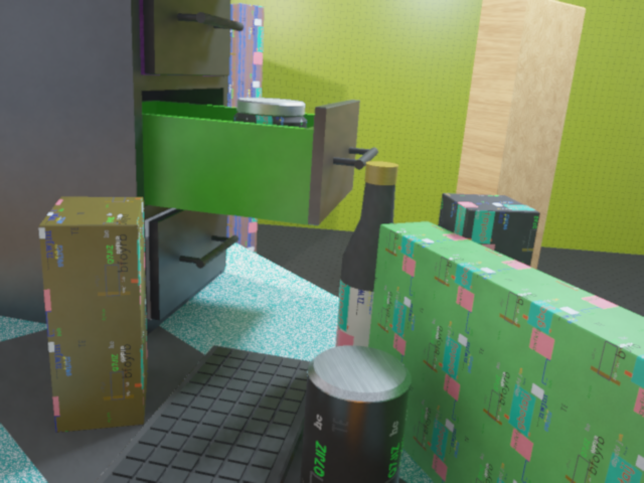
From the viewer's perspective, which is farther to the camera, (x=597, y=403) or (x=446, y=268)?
(x=446, y=268)

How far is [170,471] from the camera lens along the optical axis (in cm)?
42.0

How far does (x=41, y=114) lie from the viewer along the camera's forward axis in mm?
595

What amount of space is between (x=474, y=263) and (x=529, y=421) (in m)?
0.115

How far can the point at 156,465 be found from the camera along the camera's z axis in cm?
42.5

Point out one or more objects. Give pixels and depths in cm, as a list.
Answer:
- box (96, 311): 45.7 cm

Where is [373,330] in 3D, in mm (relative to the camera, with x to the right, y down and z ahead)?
(48, 83, 522)

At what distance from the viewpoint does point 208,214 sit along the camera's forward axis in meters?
0.761

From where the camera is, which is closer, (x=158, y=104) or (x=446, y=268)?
(x=446, y=268)

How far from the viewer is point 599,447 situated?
30.8cm

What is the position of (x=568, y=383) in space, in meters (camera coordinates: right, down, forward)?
(0.142, 0.082, 0.324)

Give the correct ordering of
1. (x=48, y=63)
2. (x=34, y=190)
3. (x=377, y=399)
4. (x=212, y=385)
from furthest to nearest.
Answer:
(x=34, y=190)
(x=48, y=63)
(x=212, y=385)
(x=377, y=399)

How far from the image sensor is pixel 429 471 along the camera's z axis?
457mm

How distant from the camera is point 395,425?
384mm

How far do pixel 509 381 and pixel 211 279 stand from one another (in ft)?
1.796

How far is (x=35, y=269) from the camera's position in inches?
25.65

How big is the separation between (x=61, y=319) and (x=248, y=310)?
0.316 meters

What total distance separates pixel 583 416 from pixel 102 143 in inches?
19.93
